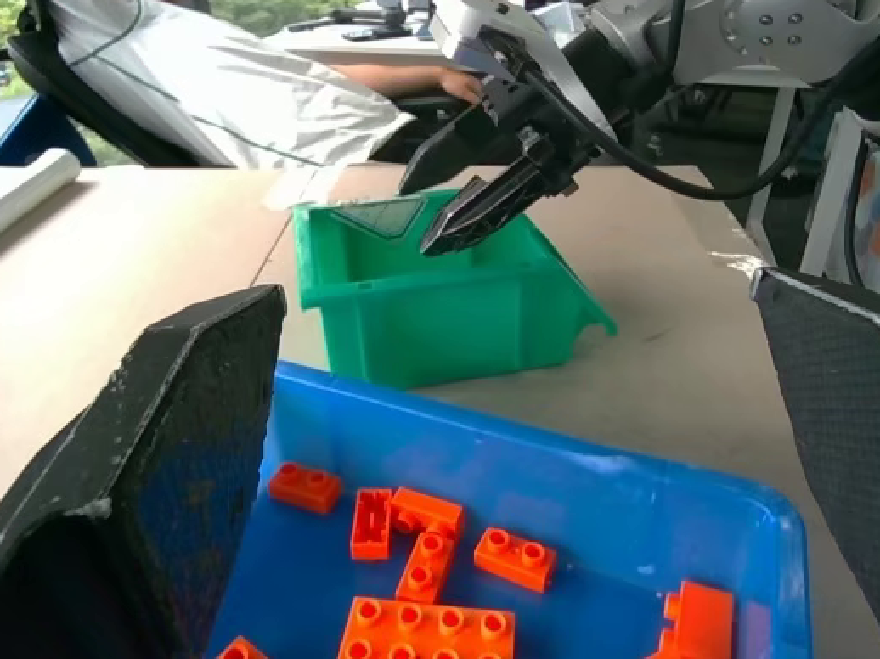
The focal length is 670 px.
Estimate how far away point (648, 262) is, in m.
0.478
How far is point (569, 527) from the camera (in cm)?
24.9
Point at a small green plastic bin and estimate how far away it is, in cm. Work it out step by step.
Location: (413, 320)
Endpoints: (301, 303), (571, 273)
Apparent size = sqrt((571 - 301)^2 + (303 - 273)^2) = 272 px
True size ≈ 12.8 cm
Depth = focal length * true size / apparent size = 670 * 12.8 / 272 = 31.5 cm
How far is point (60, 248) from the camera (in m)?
0.519
